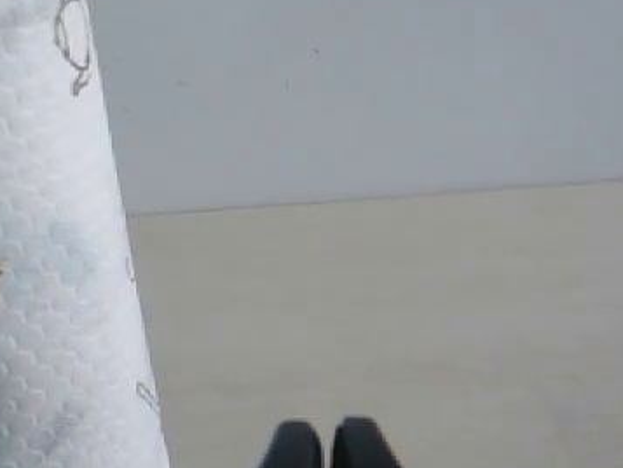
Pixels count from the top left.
Find the distance between pixel (423, 439) and the camera. Roughly is fine. -> About 429 millimeters
From pixel (437, 96), how far is pixel (276, 88)? Roughly is fine. -> About 122 millimeters
What depth does the camera see pixel (149, 271) at? Roughly is fine. -> About 616 millimeters
How far off is pixel (437, 96) from whoever took this picture? Roughly is fine. -> About 654 millimeters
Does the gap between the lens and pixel (185, 170) exceed 280 millimeters? Write 1 for yes and 0 for no. -> 1
How far does the camera sit from pixel (276, 88)? Roughly is fine. -> About 651 millimeters
Give me the depth of pixel (178, 227). Roughly is fine. -> About 679 millimeters
